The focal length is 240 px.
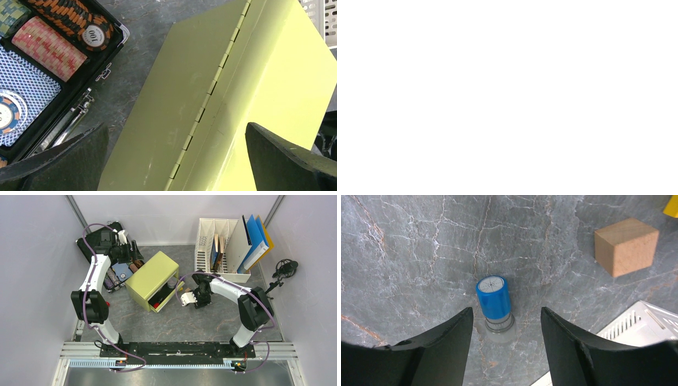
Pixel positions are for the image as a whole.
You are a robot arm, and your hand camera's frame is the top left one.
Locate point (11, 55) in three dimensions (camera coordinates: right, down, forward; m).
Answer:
(-0.171, -0.043, 0.266)

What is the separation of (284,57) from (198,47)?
0.090 metres

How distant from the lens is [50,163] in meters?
0.085

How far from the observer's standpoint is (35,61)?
0.908 feet

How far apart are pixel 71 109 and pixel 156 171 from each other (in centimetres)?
13.5

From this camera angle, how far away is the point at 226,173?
0.173m

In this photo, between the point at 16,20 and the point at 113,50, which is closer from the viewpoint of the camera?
the point at 16,20

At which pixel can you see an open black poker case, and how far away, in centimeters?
(107,48), 29.4 centimeters

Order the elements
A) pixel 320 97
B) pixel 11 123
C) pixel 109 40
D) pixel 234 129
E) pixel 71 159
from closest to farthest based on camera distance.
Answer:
pixel 71 159
pixel 234 129
pixel 320 97
pixel 11 123
pixel 109 40

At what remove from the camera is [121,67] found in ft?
1.109

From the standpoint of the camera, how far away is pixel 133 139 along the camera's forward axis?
29.3 centimetres

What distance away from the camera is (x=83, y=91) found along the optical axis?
0.285 m

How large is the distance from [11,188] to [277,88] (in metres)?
0.185

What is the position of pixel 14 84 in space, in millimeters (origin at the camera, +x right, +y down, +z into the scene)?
(-169, -12, 268)

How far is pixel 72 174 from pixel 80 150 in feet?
0.038

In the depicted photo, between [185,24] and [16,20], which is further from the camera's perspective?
[185,24]

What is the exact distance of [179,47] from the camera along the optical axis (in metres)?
0.297

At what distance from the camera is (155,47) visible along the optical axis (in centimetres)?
35.6
